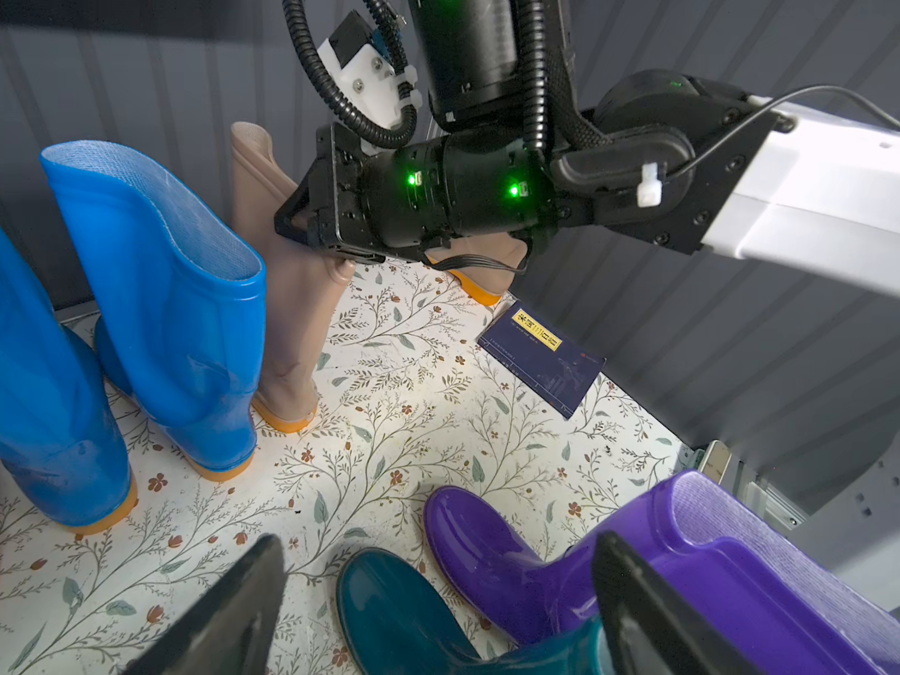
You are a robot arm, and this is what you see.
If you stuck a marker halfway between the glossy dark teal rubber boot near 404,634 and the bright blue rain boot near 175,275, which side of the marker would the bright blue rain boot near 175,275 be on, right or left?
Left

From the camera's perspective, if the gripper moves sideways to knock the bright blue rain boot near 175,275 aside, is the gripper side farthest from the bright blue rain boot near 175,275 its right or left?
Right

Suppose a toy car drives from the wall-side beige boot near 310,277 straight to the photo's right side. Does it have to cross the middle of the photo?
Yes

